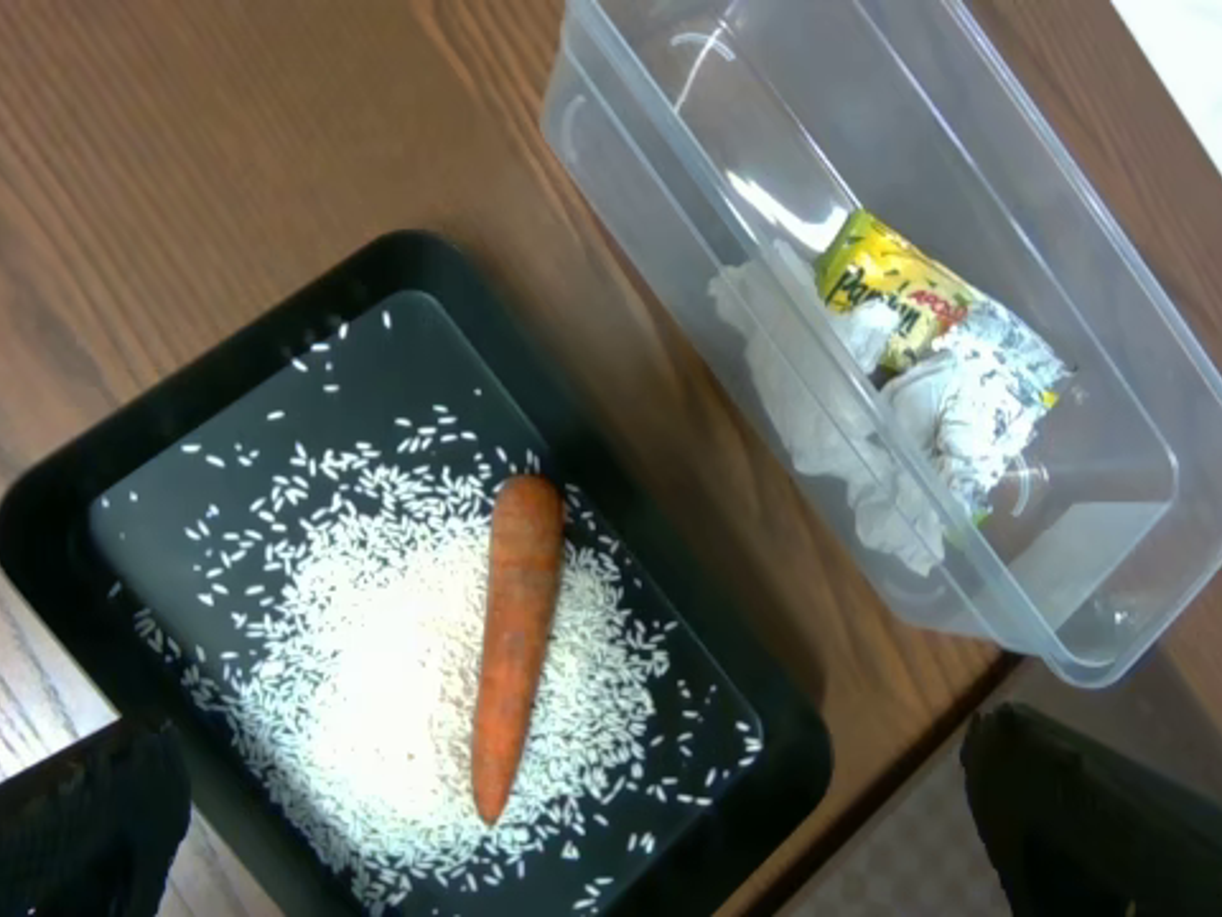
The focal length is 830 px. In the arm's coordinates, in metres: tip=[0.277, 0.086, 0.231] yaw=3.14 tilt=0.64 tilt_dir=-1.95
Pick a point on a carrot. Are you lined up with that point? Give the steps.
Carrot: pixel (528, 513)
Spot straight below the gripper: (404, 622)
Gap right in the picture ≈ 0.043 m
Gap up in the picture ≈ 0.042 m
Picture right, in the arm's axes = (cos(yaw), sin(yaw)) = (cos(3.14), sin(3.14)) = (-1.000, 0.002)
Picture up, in the arm's axes = (-sin(yaw), cos(yaw)) = (-0.002, -1.000)
Move = gap right × picture right + gap up × picture up = 0.043 × (-1.000, 0.002) + 0.042 × (-0.002, -1.000) = (-0.043, -0.042) m
Goal = tip + move = (0.277, 0.086) + (-0.043, -0.042) = (0.234, 0.044) m
Distance to move = √((-0.043)² + (-0.042)²) = 0.060 m
Lined up (within 0.02 m)? 0.060 ≥ 0.02, so no
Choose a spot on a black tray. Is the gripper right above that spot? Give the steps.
Black tray: pixel (408, 276)
Spot straight below the gripper: (404, 622)
Gap right in the picture ≈ -0.003 m
Gap up in the picture ≈ 0.137 m
Picture right, in the arm's axes = (cos(yaw), sin(yaw)) = (cos(3.14), sin(3.14)) = (-1.000, 0.002)
Picture up, in the arm's axes = (-sin(yaw), cos(yaw)) = (-0.002, -1.000)
Move = gap right × picture right + gap up × picture up = -0.003 × (-1.000, 0.002) + 0.137 × (-0.002, -1.000) = (0.003, -0.137) m
Goal = tip + move = (0.277, 0.086) + (0.003, -0.137) = (0.280, -0.051) m
Distance to move = √(0.003² + (-0.137)²) = 0.137 m
Lined up (within 0.02 m)? 0.137 ≥ 0.02, so no
